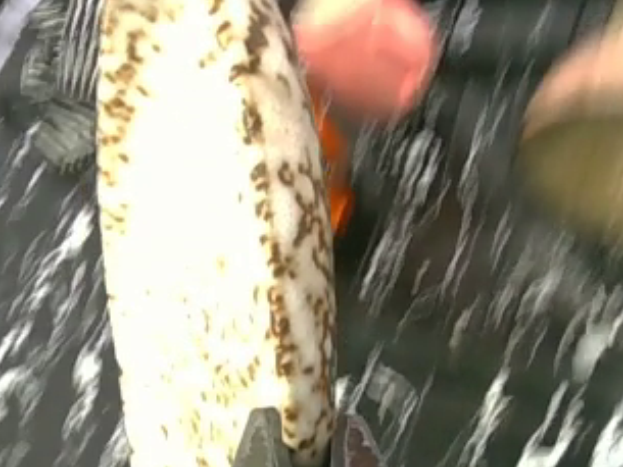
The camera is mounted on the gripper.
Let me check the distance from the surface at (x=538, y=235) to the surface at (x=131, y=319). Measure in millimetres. The distance is about 343 mm.
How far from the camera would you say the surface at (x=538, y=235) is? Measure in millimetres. 499 mm or so.
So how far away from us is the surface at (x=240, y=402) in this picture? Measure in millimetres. 170 mm, roughly.
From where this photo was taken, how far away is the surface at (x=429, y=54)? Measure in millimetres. The depth is 485 mm.
